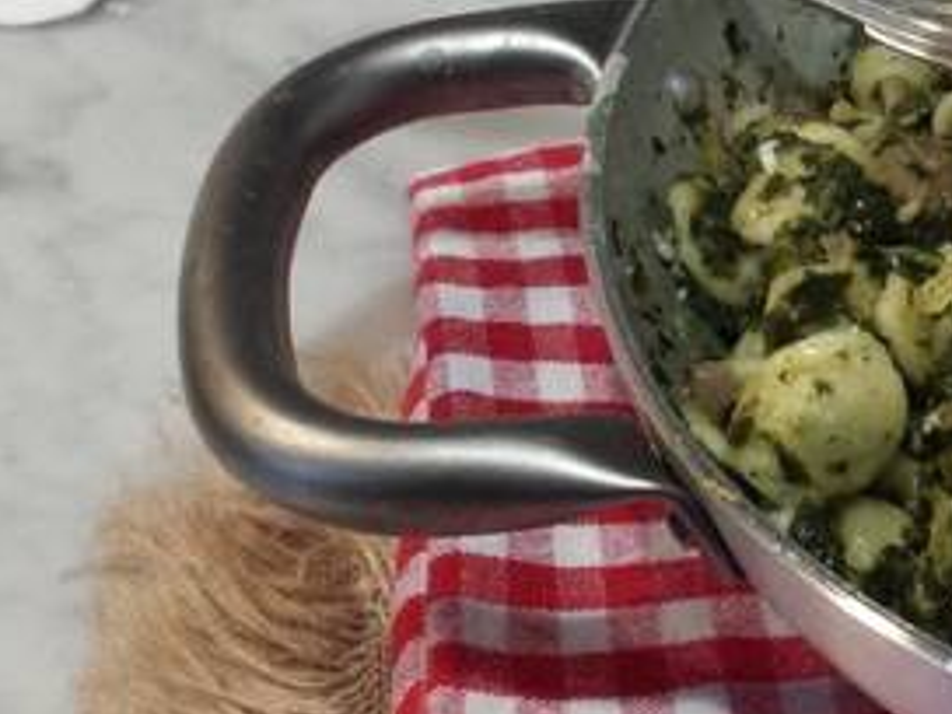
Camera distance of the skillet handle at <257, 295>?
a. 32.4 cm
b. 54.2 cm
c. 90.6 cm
b
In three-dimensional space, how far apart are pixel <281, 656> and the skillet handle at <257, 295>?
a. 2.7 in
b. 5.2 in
a
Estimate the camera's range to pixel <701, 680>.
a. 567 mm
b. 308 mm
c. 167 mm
a
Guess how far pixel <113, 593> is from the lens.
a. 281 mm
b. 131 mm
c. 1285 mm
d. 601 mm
d
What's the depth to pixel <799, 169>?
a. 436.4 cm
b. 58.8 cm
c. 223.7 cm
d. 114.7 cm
b
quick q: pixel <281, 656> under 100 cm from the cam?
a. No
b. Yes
b
